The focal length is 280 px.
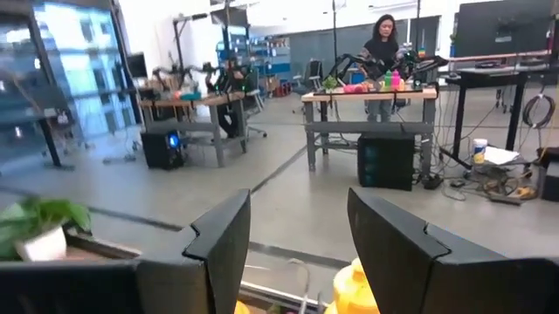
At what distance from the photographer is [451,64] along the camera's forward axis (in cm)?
292.7

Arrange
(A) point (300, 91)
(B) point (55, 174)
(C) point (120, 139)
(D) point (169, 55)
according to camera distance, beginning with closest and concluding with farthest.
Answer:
(B) point (55, 174), (D) point (169, 55), (C) point (120, 139), (A) point (300, 91)

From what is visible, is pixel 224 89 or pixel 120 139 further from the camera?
pixel 120 139

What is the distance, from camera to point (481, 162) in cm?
262.9

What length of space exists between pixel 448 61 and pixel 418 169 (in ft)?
3.583

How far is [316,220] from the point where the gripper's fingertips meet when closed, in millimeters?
2207

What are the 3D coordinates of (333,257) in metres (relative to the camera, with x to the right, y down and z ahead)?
(0.355, 0.666, 1.822)

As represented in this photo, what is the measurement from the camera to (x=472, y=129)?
3.614m

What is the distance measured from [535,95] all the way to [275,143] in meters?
2.952

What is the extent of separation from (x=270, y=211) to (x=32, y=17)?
4.342 metres

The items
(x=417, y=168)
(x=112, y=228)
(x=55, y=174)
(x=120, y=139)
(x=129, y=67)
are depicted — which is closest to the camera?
(x=112, y=228)

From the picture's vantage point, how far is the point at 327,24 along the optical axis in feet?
16.046

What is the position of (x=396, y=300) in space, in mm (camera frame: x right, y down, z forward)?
(31, 38, 73)

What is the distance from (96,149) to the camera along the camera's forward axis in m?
4.649

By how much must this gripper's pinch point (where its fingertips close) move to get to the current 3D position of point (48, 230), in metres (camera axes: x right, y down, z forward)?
(-0.481, 0.139, 0.468)

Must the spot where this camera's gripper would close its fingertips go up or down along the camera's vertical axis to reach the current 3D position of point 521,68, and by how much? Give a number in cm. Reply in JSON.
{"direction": "up", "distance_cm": 75.6}

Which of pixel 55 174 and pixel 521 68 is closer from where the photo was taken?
pixel 521 68

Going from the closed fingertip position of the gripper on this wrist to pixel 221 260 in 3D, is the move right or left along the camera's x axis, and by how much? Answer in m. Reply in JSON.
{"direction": "left", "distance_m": 0.024}

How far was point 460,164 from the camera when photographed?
2760 millimetres

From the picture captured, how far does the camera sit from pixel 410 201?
2.383 metres

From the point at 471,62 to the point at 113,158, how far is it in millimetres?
4621

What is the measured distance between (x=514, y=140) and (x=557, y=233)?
121.2cm

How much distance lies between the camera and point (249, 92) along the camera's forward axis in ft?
11.880

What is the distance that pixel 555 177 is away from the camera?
7.090 feet

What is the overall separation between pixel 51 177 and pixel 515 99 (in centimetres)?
528.8

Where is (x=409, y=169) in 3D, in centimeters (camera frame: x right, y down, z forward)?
(114.5, 13.5, 247.3)

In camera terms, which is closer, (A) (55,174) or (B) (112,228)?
(B) (112,228)
